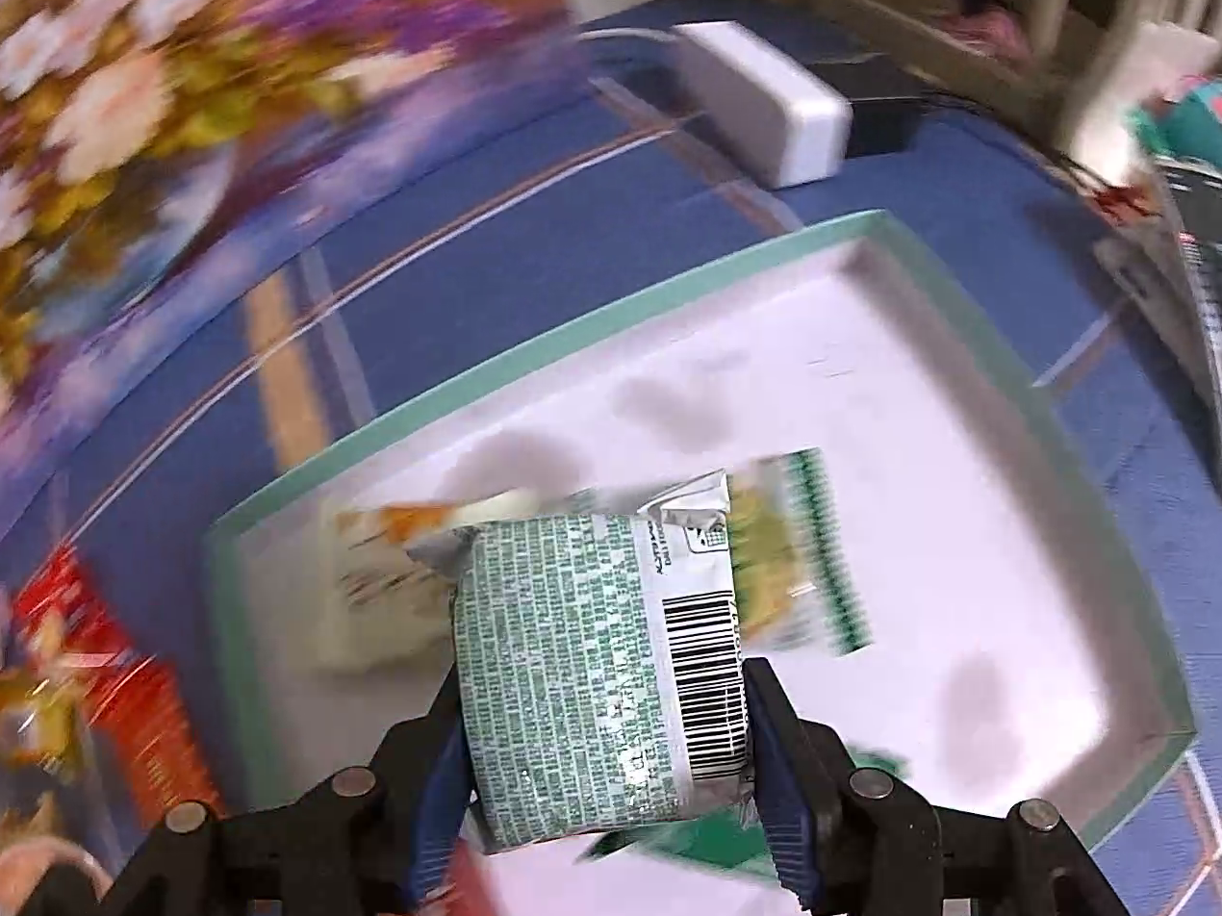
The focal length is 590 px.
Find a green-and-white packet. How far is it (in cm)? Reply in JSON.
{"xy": [597, 632], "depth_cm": 10.0}
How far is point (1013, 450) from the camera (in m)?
0.184
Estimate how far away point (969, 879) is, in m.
0.059
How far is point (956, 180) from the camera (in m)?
0.247
